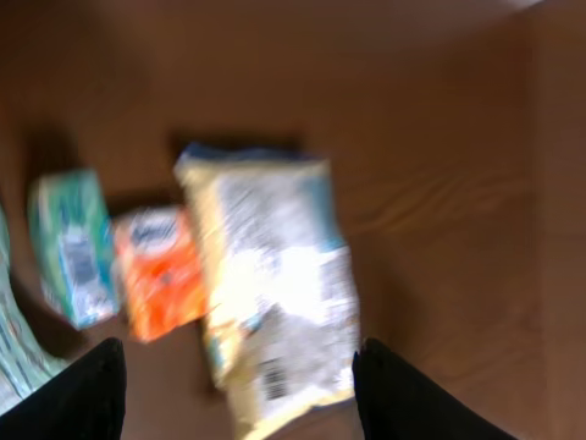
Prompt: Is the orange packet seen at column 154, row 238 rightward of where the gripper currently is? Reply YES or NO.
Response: NO

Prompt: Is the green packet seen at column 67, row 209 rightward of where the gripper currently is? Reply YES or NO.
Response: NO

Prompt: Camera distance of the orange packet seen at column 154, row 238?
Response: I'd estimate 245 mm.

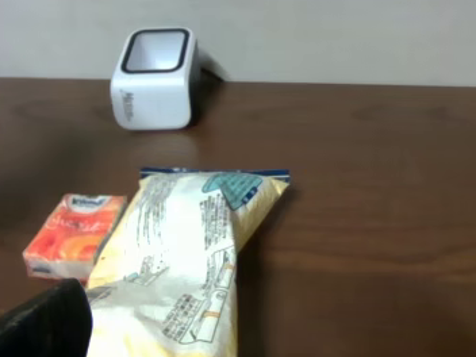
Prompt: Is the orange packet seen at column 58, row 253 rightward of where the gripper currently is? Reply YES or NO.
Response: NO

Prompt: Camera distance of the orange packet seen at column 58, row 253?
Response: I'd estimate 299 mm.

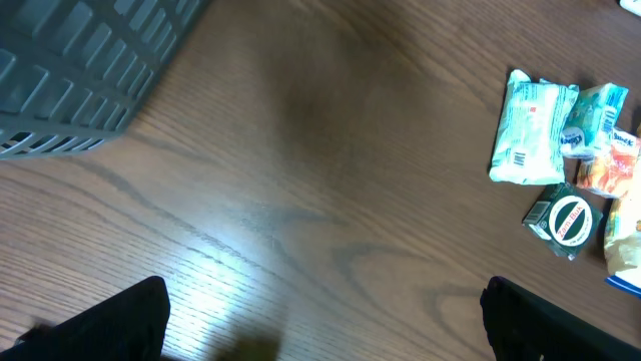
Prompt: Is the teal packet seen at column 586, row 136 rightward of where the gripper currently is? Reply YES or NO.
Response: YES

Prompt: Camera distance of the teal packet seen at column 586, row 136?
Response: I'd estimate 336 mm.

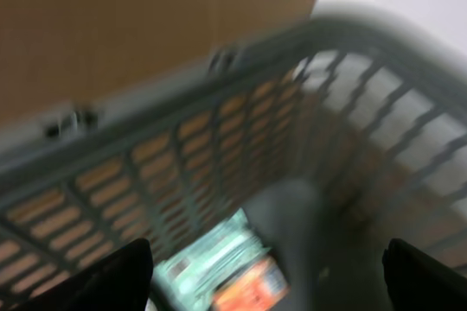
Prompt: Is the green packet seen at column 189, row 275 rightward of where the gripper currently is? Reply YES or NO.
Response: NO

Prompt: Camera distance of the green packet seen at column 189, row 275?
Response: I'd estimate 314 mm.

